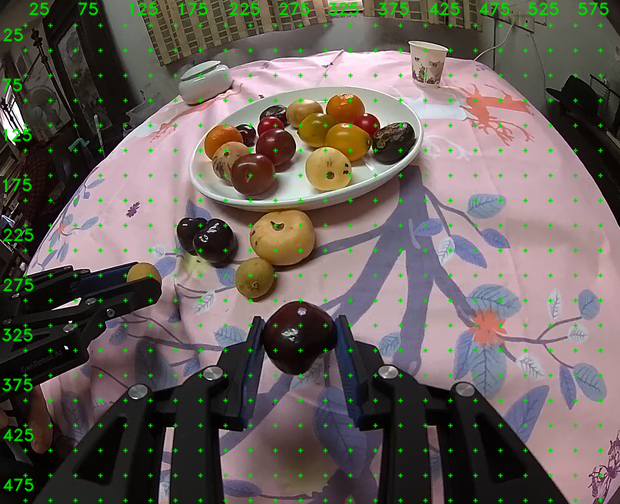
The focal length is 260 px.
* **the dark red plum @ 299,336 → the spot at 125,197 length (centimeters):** 35.7
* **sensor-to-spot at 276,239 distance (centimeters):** 17.4
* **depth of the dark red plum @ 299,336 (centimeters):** 10.6
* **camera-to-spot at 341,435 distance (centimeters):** 11.6
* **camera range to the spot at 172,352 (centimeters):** 15.8
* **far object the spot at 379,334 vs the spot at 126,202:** spot at 126,202
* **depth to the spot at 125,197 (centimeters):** 30.9
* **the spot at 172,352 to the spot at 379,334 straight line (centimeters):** 14.4
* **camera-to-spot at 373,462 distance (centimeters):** 10.2
